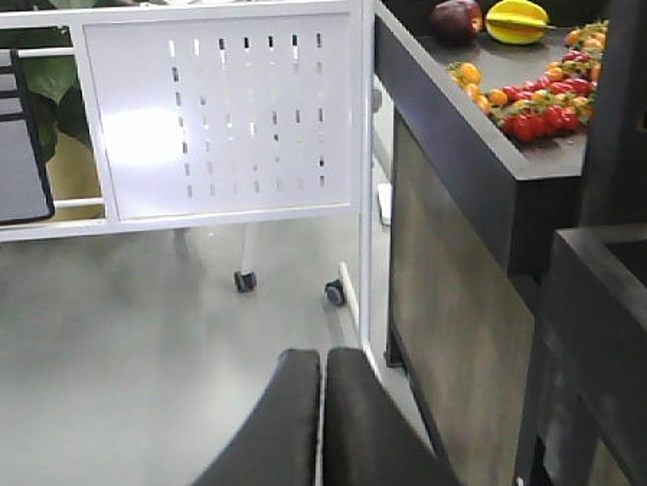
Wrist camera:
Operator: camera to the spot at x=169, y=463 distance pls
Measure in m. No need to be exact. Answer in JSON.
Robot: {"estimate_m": 1.3}
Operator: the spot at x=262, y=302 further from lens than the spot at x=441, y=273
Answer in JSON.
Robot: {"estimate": true}
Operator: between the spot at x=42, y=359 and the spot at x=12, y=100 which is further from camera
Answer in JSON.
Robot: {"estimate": "spot at x=42, y=359"}
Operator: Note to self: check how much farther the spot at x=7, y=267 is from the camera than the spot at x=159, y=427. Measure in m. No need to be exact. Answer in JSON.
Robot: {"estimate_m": 0.5}
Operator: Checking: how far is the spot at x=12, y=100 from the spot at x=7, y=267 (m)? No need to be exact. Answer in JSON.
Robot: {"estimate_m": 0.9}
